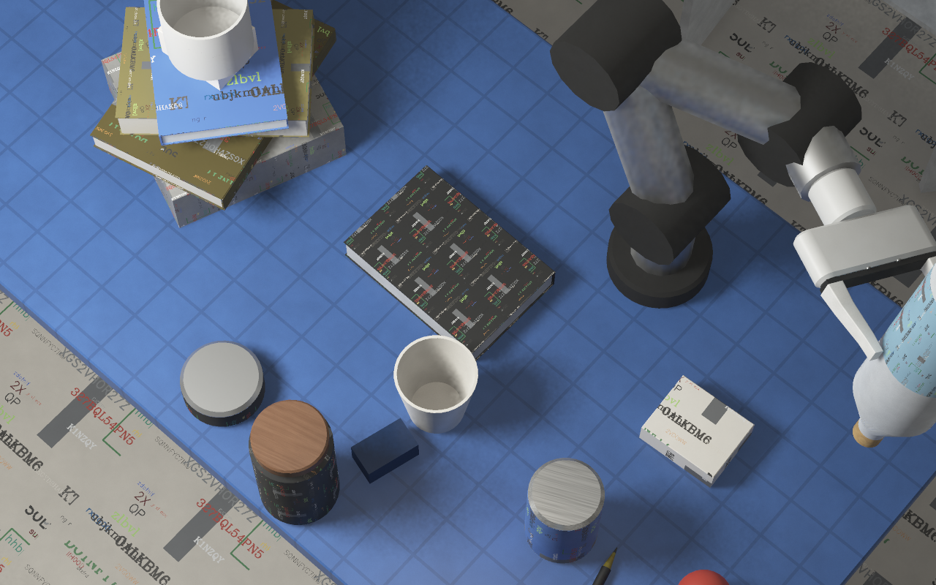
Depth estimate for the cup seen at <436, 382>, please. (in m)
2.16
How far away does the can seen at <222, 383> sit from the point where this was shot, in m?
2.13
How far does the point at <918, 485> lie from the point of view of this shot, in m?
2.12
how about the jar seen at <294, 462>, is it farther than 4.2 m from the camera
no
